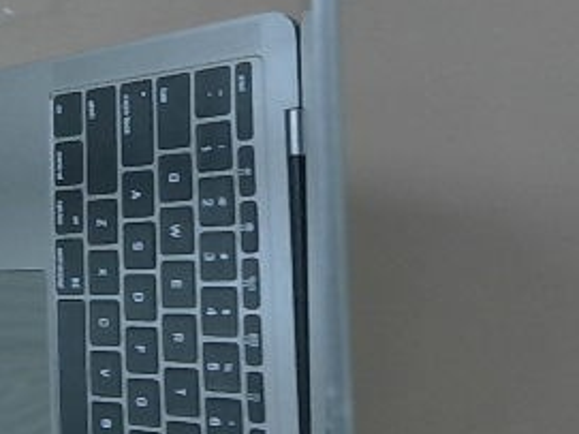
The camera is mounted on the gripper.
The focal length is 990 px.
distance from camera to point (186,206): 370 mm
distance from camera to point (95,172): 396 mm
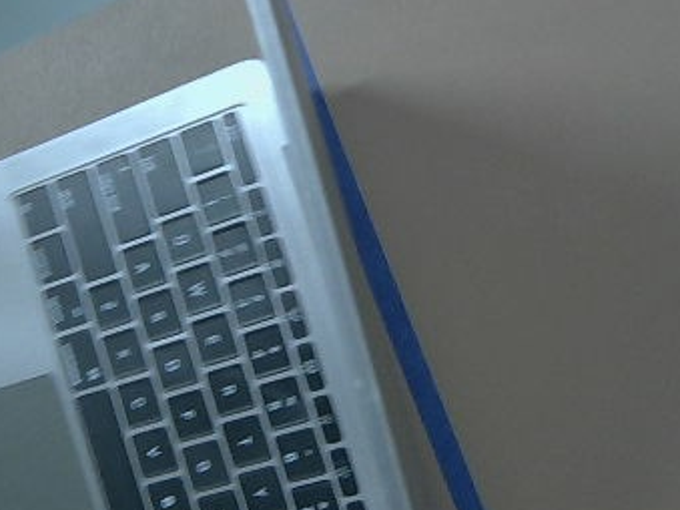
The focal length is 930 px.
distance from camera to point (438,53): 348 mm
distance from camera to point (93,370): 378 mm
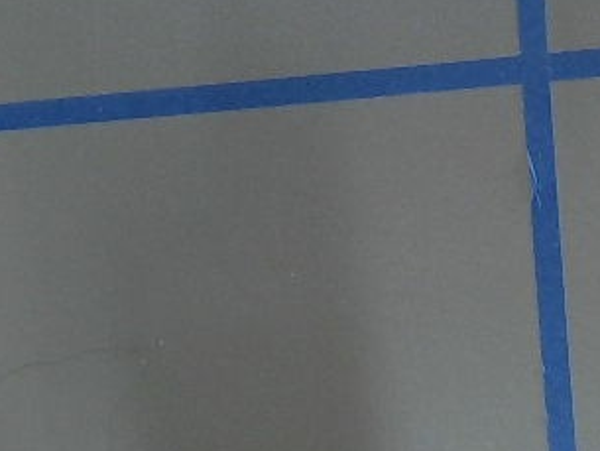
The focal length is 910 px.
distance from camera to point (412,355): 340 mm
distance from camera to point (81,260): 358 mm
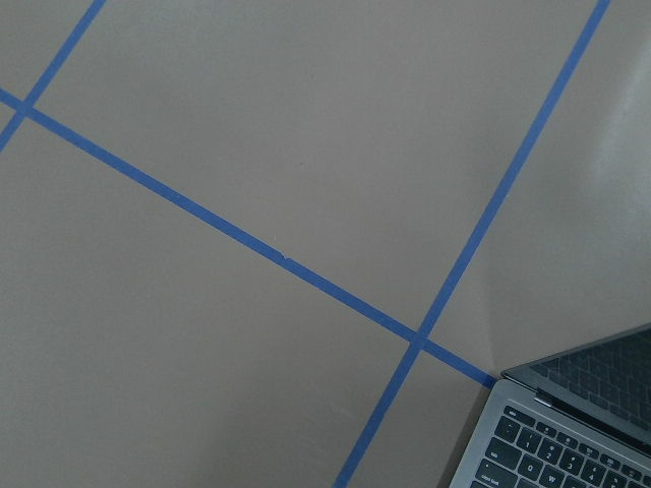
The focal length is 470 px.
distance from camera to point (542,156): 419 mm
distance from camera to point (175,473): 385 mm
